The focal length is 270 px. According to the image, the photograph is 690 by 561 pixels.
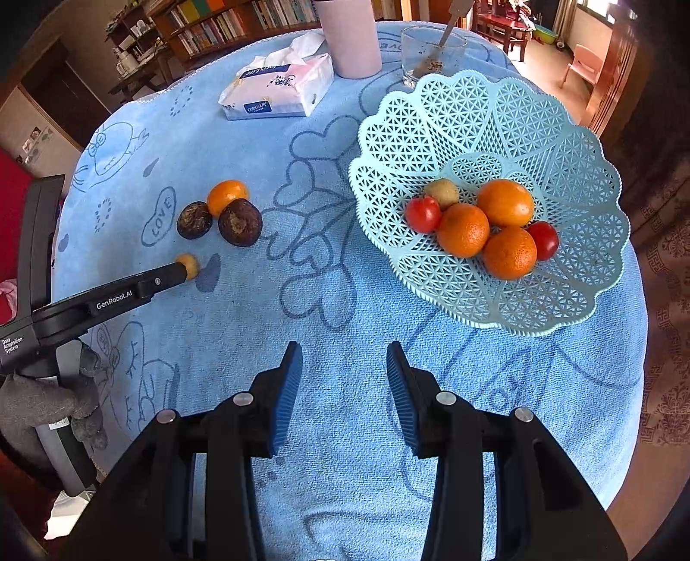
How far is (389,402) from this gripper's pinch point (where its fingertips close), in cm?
6.6

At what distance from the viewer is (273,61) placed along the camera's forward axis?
22.8 centimetres

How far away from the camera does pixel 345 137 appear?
0.233 meters

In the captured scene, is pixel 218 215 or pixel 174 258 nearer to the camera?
pixel 218 215

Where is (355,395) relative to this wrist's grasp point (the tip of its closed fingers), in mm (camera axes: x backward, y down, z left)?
(-43, 42, -8)

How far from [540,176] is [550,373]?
16.4 centimetres

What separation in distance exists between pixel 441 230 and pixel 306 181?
130 mm

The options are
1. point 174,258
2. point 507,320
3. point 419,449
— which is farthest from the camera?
point 174,258

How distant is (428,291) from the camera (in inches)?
5.77

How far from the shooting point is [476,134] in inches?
7.48

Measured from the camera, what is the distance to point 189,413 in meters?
0.186

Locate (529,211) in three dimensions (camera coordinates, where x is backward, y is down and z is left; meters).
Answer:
(-0.147, -0.050, -0.131)

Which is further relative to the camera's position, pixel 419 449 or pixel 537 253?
pixel 537 253

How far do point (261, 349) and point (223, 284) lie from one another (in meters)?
0.070

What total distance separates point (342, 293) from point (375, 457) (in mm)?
123

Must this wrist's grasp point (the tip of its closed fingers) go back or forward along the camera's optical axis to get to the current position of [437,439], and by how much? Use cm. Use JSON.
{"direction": "back", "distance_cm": 6.4}

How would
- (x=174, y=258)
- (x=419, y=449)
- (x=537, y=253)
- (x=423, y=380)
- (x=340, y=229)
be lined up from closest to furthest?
(x=419, y=449), (x=423, y=380), (x=537, y=253), (x=340, y=229), (x=174, y=258)

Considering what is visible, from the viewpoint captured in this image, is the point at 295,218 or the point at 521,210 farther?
the point at 295,218

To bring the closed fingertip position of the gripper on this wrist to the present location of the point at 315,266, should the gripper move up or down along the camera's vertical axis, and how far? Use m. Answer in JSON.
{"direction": "up", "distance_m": 0.049}

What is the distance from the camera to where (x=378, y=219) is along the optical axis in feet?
0.567

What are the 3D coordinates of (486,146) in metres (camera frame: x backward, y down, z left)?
(-0.192, -0.123, -0.131)

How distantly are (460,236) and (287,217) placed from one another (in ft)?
0.464

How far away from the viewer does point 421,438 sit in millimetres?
66

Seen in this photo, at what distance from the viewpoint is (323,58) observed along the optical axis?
22.9 centimetres

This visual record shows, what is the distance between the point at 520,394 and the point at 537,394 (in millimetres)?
14

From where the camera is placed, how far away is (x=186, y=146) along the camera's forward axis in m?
0.289

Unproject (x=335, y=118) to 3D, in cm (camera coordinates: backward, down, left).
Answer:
(-24.2, -17.5, 0.7)
